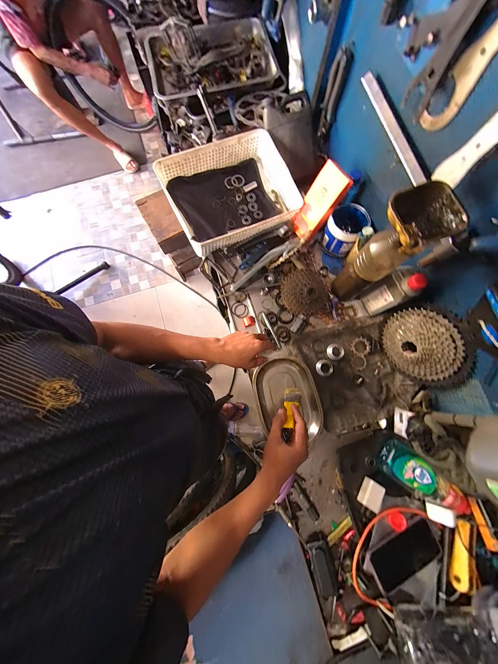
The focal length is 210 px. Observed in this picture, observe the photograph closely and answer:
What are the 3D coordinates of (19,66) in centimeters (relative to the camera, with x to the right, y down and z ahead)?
(-140.2, -162.2, 130.4)

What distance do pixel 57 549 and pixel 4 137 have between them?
2854 millimetres

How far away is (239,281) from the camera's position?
1.928ft

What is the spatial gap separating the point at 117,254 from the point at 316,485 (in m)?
1.81

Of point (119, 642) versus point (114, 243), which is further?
point (114, 243)

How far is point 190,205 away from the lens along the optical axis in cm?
62.4

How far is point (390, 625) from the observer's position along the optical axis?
0.44 meters

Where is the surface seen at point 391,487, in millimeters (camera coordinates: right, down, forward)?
(305, 334, 457)

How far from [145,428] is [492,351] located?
57.6 cm

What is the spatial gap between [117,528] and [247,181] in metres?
0.78

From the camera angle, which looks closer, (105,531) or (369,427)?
(105,531)

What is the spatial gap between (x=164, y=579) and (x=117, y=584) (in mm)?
236

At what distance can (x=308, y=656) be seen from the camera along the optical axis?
463 millimetres

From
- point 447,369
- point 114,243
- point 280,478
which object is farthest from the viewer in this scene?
point 114,243

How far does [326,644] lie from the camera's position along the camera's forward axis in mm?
470

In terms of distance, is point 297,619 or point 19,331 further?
point 297,619

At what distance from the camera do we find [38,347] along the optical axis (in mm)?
200

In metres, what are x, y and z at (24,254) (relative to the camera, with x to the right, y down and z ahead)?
(-1.600, -0.552, 1.518)

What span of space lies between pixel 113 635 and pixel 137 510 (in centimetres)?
7.2

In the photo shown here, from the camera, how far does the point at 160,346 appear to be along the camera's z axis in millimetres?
419

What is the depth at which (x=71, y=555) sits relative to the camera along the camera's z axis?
148mm

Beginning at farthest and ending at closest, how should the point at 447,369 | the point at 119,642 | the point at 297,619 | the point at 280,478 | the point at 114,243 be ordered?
the point at 114,243
the point at 297,619
the point at 447,369
the point at 280,478
the point at 119,642

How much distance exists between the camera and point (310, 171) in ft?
2.15
